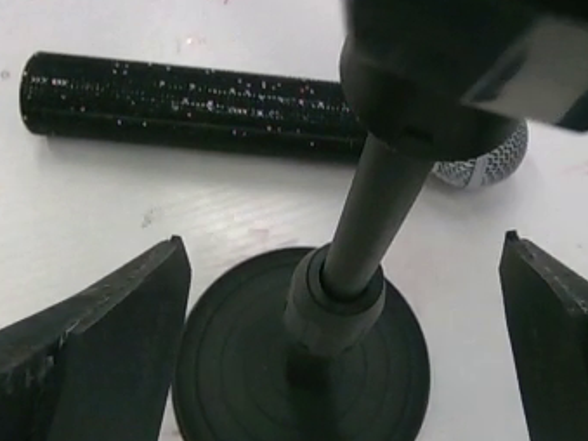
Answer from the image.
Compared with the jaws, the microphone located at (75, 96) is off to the left.
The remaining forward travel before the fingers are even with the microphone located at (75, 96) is 13.7 cm.
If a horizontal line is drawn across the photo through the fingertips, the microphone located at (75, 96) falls above it.
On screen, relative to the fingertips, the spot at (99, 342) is lower.
